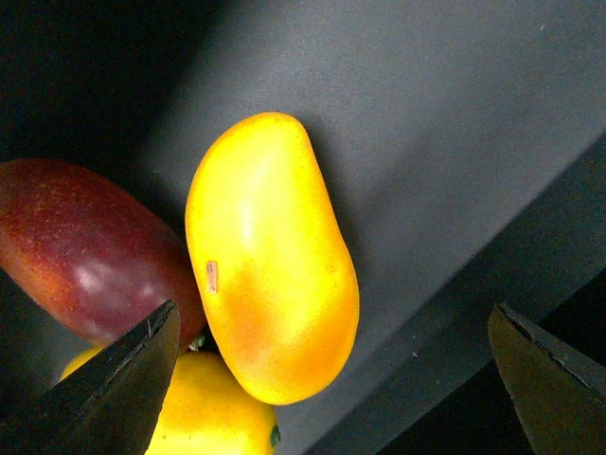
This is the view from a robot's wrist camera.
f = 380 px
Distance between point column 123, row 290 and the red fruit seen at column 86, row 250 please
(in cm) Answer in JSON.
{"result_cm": 2.0}
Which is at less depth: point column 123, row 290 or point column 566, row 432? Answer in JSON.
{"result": "point column 566, row 432"}
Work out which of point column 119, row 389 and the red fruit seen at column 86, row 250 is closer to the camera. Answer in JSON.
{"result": "point column 119, row 389"}
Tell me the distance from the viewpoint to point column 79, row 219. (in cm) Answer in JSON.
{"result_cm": 14.4}
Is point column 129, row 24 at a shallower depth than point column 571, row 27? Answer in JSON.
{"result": false}
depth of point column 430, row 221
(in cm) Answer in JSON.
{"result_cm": 16.7}
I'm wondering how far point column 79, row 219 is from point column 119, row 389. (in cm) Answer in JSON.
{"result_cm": 9.6}
